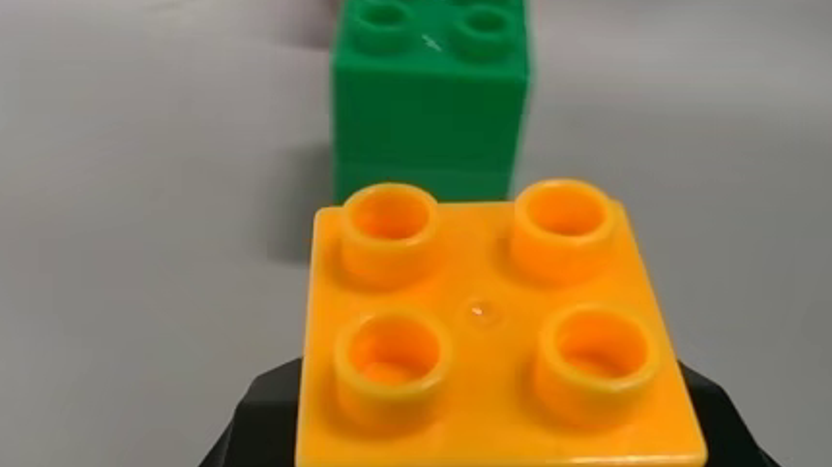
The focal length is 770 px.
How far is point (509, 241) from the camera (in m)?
0.078
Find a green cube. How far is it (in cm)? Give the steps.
Position in the image: (432, 41)
Endpoints: (333, 76), (529, 76)
Apparent size = 529 - 333 = 196 px
Physical size ≈ 3.0 cm
Depth = focal length * physical size / apparent size = 770 * 3.0 / 196 = 11.8 cm
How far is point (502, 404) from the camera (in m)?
0.065
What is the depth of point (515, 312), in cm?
7.2
